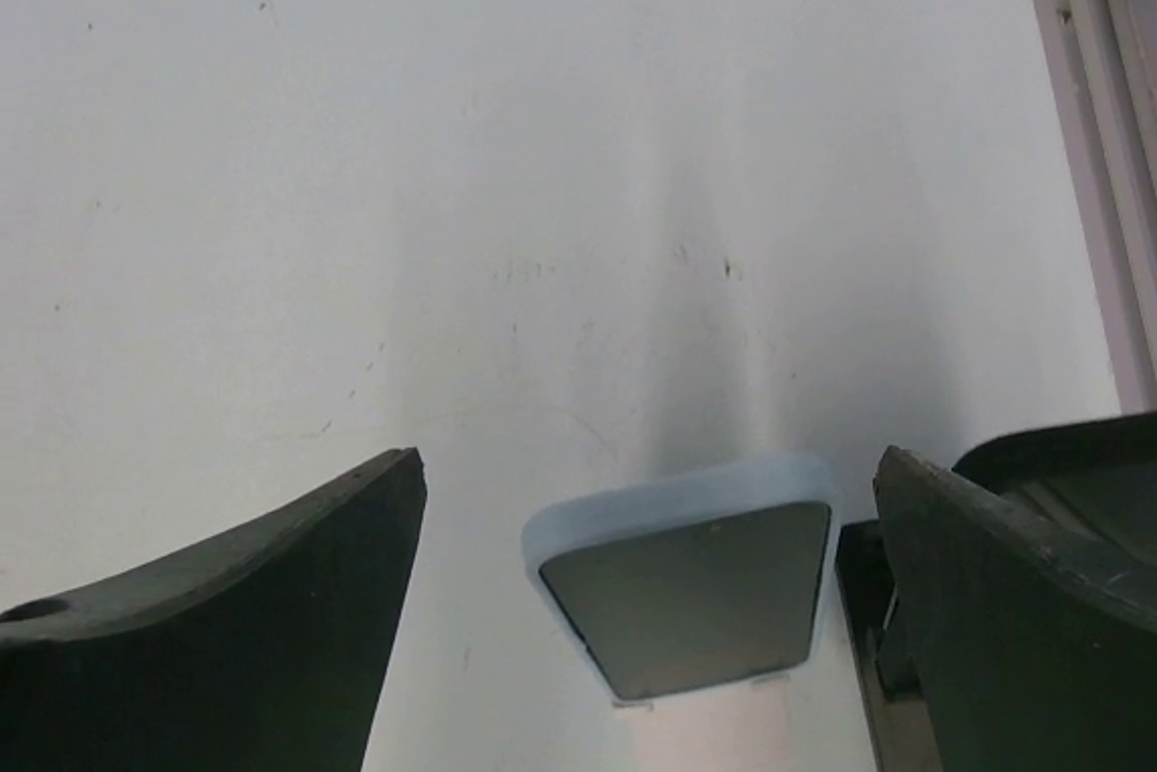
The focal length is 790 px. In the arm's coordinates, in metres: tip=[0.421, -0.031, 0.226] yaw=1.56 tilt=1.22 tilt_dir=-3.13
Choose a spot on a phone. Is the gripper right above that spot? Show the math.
Phone: at (692, 583)
Spot straight below the gripper: (656, 489)
Offset right in the image ≈ 0.007 m
Offset up in the image ≈ -0.017 m
Image right, in the arm's axes = (cos(yaw), sin(yaw)) = (cos(1.56), sin(1.56)) = (0.011, 1.000)
Image up, in the arm's axes = (-sin(yaw), cos(yaw)) = (-1.000, 0.011)
Move = offset right × image right + offset up × image up = 0.007 × (0.011, 1.000) + (-0.017) × (-1.000, 0.011) = (0.017, 0.007) m
Goal = tip + move = (0.421, -0.031) + (0.017, 0.007) = (0.438, -0.024) m
Distance to move = √(0.017² + 0.007²) = 0.018 m
Lined up (within 0.02 m)? 0.018 < 0.02, so yes
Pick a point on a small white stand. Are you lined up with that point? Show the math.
Small white stand: at (710, 750)
Spot straight below the gripper: (656, 489)
Offset right in the image ≈ 0.010 m
Offset up in the image ≈ -0.073 m
Image right, in the arm's axes = (cos(yaw), sin(yaw)) = (cos(1.56), sin(1.56)) = (0.011, 1.000)
Image up, in the arm's axes = (-sin(yaw), cos(yaw)) = (-1.000, 0.011)
Move = offset right × image right + offset up × image up = 0.010 × (0.011, 1.000) + (-0.073) × (-1.000, 0.011) = (0.073, 0.009) m
Goal = tip + move = (0.421, -0.031) + (0.073, 0.009) = (0.494, -0.022) m
Distance to move = √(0.073² + 0.009²) = 0.074 m
Lined up (within 0.02 m)? 0.074 ≥ 0.02, so no
